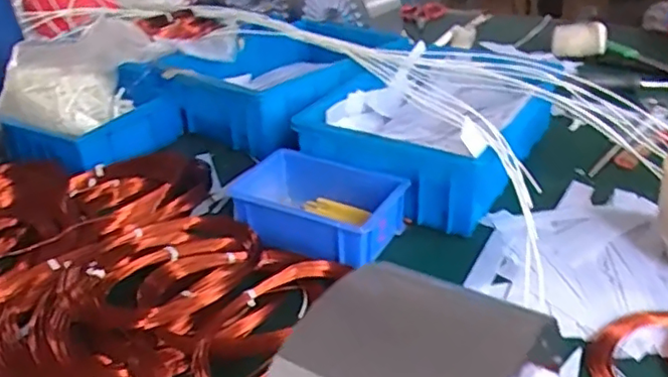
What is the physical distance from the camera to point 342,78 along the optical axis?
0.698 metres

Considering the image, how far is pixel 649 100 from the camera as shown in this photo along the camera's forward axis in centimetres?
79.2

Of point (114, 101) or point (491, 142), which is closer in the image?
point (491, 142)

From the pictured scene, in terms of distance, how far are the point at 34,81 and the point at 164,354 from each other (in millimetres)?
398

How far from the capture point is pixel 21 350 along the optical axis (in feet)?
1.471

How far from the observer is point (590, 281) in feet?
1.629

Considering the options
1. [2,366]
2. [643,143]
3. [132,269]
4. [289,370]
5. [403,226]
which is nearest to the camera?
[289,370]

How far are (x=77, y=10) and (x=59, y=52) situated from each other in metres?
0.204

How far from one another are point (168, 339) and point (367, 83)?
0.386 metres

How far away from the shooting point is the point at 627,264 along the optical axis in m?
0.510

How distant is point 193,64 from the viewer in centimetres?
78.0

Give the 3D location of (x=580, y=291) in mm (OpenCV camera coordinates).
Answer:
(197, 82, 486)

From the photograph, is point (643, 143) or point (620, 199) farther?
point (643, 143)

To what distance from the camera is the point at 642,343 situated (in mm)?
434

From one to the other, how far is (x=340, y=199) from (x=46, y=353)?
28.9 cm

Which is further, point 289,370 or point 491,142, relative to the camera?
point 491,142

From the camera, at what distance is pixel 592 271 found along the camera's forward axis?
0.506 metres

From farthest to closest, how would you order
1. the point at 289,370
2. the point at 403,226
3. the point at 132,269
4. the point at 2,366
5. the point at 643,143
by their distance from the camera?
the point at 643,143, the point at 403,226, the point at 132,269, the point at 2,366, the point at 289,370

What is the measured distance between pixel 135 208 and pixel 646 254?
1.506 ft

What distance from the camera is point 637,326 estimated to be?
0.440 metres

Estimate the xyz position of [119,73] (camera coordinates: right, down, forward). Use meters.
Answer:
(-0.260, -0.139, 0.735)

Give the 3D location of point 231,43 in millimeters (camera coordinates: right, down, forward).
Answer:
(-134, -190, 801)

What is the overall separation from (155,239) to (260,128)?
0.197 meters
